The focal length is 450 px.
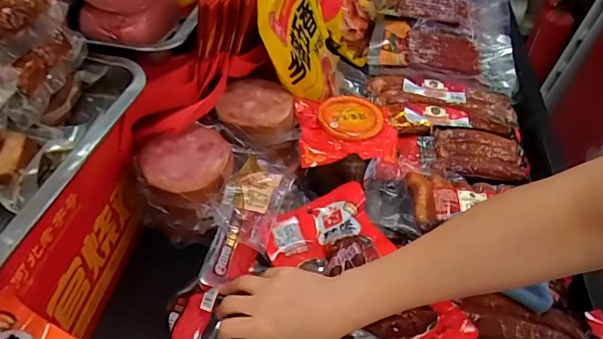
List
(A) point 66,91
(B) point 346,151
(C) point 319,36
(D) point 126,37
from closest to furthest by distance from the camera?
(A) point 66,91
(D) point 126,37
(B) point 346,151
(C) point 319,36

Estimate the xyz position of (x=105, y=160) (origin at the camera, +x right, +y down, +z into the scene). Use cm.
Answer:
(-19.0, -0.9, 45.4)

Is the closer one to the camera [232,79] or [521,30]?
[232,79]

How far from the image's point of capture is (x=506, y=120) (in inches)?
29.26

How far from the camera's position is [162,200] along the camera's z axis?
484mm

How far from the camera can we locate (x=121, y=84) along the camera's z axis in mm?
443

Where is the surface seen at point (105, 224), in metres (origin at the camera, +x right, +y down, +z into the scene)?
(-0.199, 0.056, 0.474)

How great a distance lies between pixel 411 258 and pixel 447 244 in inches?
1.27

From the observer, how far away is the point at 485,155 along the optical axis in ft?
2.085

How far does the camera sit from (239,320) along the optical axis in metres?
0.423

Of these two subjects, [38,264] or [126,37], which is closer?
[38,264]

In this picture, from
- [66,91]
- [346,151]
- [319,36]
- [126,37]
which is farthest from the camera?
[319,36]

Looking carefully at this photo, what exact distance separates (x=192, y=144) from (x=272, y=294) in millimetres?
194

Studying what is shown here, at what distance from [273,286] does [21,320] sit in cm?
19.6

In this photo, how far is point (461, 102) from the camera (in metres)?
0.768

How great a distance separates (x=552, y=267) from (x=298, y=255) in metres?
0.265

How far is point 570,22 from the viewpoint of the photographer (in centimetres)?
195.9

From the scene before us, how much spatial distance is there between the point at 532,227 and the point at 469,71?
0.570m

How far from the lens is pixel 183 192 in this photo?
467mm

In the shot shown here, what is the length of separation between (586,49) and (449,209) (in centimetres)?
148.6

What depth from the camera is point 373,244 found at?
19.28 inches

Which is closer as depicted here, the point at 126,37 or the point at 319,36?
the point at 126,37

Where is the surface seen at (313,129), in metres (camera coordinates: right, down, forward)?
(0.015, -0.049, 0.557)
